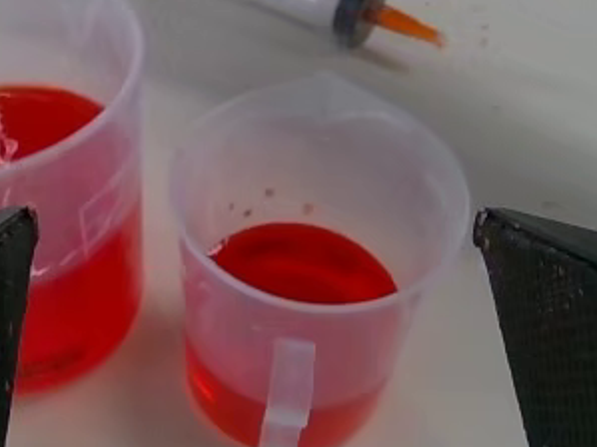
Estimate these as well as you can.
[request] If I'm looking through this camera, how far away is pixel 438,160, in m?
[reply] Around 0.223 metres.
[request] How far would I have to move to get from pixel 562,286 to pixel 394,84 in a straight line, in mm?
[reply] ~277 millimetres
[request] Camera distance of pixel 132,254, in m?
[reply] I'd say 0.242 metres.
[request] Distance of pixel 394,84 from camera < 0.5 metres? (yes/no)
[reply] Yes
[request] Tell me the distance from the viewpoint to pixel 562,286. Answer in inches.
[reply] 3.5 inches.
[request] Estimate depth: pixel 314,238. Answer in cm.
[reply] It's roughly 24.8 centimetres from the lens.
